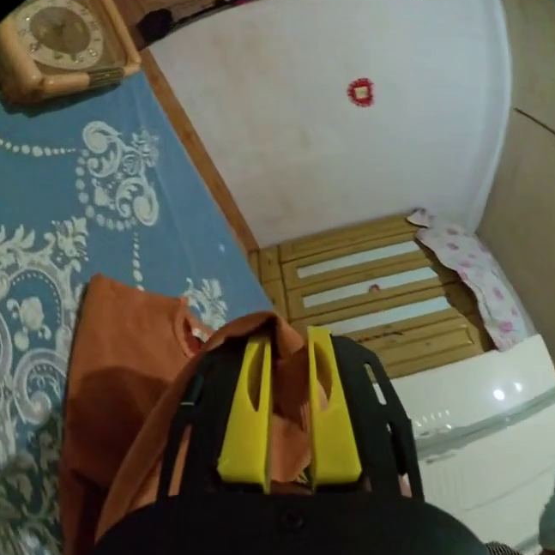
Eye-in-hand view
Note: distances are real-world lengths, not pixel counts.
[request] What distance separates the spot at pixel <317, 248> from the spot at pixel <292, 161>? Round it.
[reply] 1.2 meters
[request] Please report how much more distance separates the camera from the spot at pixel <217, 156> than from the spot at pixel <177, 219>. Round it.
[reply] 1.8 meters
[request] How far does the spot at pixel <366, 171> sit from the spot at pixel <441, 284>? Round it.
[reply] 1.6 meters
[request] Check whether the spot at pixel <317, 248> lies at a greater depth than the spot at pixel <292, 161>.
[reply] Yes
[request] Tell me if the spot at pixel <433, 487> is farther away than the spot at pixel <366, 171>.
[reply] No
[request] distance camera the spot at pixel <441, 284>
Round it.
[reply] 2.4 meters
